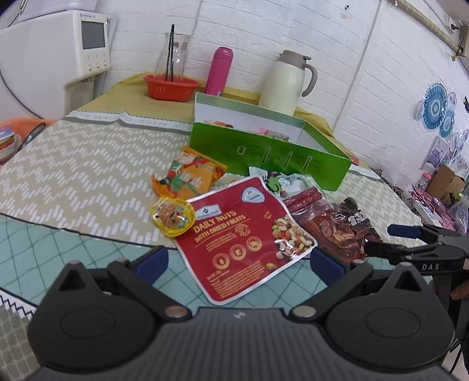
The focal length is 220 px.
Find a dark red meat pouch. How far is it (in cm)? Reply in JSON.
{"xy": [337, 231], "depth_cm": 25.4}
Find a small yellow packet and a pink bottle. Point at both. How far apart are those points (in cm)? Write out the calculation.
Small yellow packet: pixel (173, 215), depth ≈ 19.9 cm
Pink bottle: pixel (218, 72), depth ≈ 61.9 cm
Offset across the image ≈ 41.2 cm
Depth offset = 61.9 - 19.9 = 42.0 cm
Total distance = √(offset across the image² + depth offset²) = √(41.2² + 42.0²) = 58.8 cm
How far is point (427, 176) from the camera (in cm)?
114.2
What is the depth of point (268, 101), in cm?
69.1
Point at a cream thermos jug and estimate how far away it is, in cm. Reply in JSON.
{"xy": [289, 82], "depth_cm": 64.3}
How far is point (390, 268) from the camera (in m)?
0.250
